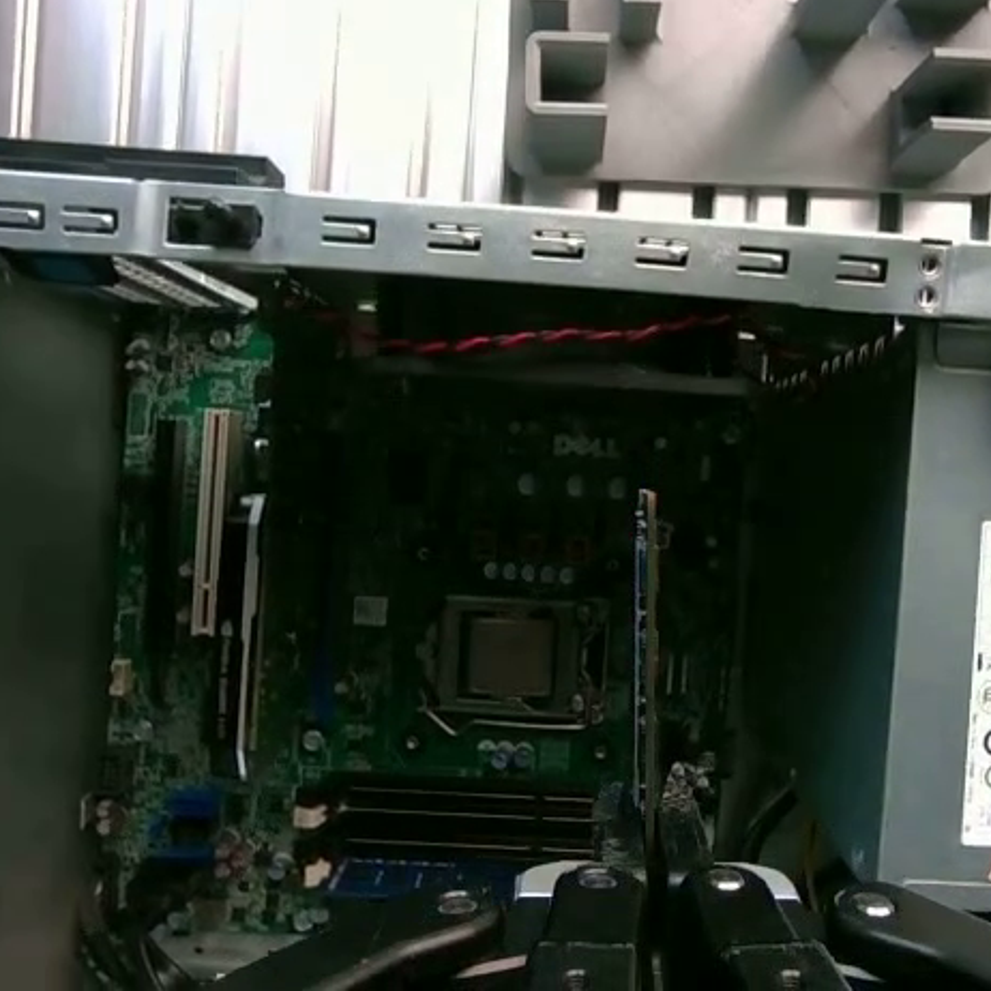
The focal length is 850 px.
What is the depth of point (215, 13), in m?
0.342
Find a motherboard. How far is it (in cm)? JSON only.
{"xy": [391, 657], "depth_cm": 33.7}
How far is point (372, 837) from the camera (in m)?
0.330
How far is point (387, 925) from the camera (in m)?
0.099
